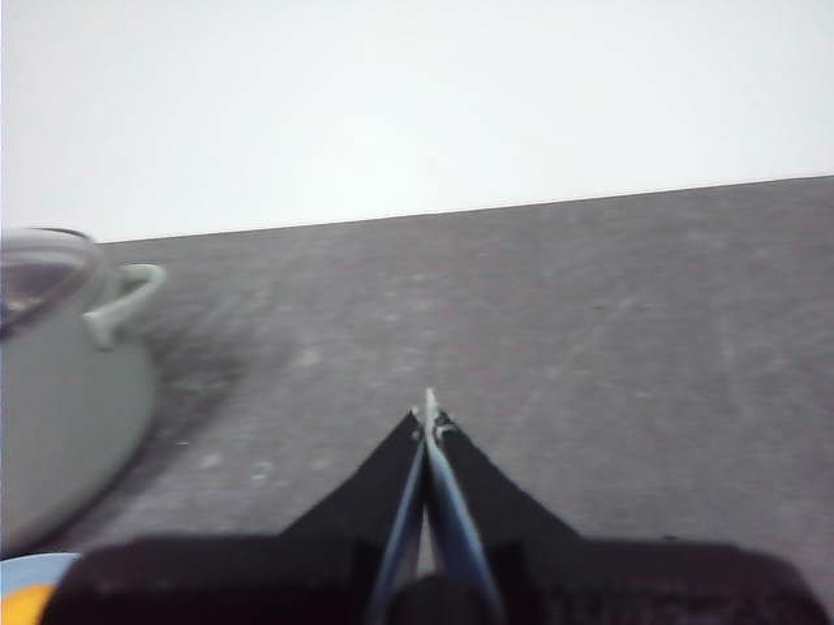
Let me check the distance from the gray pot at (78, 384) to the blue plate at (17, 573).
From the gray pot at (78, 384) to the blue plate at (17, 573) it is 0.101 m.

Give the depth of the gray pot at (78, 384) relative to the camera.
From the viewpoint of this photo, the gray pot at (78, 384) is 0.335 m away.

